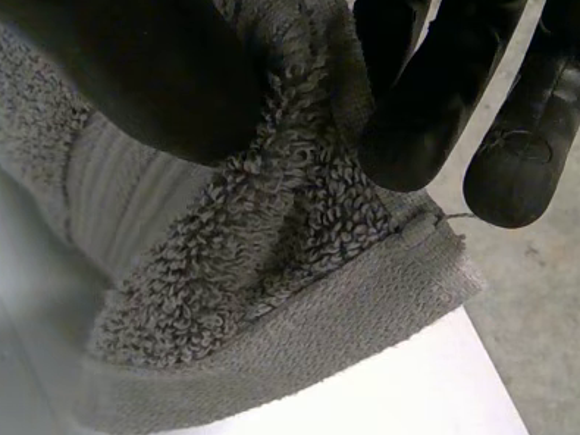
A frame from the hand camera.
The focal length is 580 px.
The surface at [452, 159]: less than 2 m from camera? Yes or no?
Yes

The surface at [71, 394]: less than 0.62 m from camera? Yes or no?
Yes

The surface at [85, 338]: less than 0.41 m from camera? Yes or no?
Yes

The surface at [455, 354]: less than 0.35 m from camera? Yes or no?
No

